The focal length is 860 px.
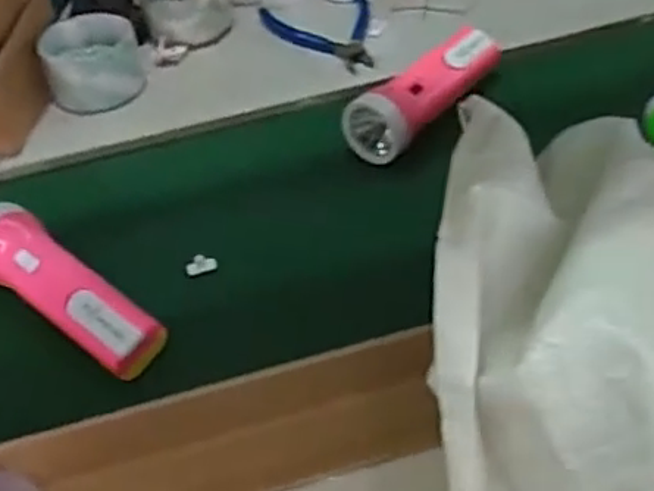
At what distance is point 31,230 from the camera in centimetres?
59.3

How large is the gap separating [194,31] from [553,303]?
0.57 metres

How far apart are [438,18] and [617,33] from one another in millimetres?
164

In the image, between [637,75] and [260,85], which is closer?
[637,75]

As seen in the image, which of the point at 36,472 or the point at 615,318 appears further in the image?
the point at 36,472

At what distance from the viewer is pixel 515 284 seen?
374mm

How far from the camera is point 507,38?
2.644 ft

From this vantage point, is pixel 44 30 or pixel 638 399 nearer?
pixel 638 399

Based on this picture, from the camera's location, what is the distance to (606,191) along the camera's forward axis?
1.232ft

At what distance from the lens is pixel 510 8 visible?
83.3 centimetres

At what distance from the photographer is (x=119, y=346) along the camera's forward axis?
1.743 feet

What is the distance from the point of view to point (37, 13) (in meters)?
0.78

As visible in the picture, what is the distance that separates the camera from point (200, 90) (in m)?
0.80

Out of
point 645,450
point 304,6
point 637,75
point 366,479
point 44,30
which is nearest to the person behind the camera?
point 645,450

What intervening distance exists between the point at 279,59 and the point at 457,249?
49.4 cm

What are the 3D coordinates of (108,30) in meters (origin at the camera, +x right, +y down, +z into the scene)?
(-0.195, -0.191, 0.778)

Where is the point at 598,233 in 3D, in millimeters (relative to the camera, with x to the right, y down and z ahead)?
(113, -5, 358)

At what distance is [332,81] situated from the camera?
77.4 cm

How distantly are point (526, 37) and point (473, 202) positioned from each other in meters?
0.48

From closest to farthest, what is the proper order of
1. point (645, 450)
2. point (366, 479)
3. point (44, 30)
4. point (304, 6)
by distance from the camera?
1. point (645, 450)
2. point (366, 479)
3. point (44, 30)
4. point (304, 6)

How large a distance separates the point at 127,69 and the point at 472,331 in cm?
50.4

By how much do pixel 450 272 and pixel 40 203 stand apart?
41.8 cm

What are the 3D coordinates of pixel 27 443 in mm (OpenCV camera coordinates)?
(-165, 108, 469)
